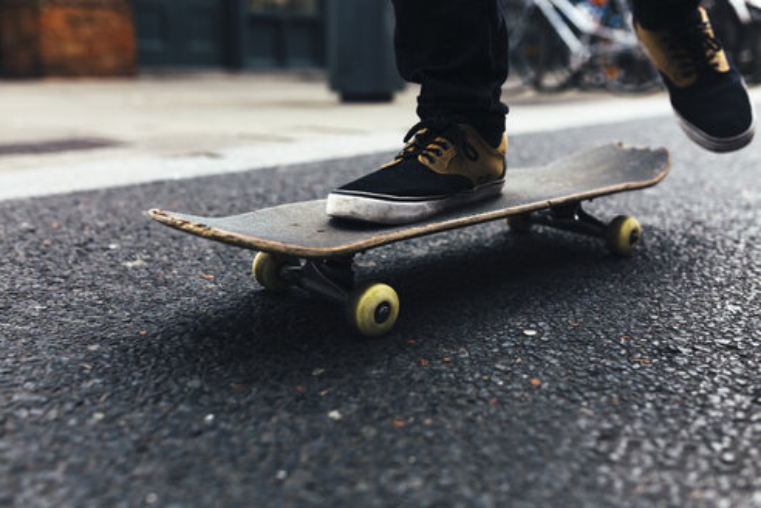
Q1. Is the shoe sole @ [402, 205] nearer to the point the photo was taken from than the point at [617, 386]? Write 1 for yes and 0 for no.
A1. 0

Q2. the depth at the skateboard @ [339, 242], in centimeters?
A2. 146.3 cm

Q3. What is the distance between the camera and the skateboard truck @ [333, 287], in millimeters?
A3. 1510 mm

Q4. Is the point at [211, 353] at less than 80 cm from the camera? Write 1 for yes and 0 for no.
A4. 0

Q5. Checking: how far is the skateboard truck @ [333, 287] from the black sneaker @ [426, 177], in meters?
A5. 0.207 m

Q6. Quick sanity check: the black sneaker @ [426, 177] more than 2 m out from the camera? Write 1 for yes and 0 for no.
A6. 0

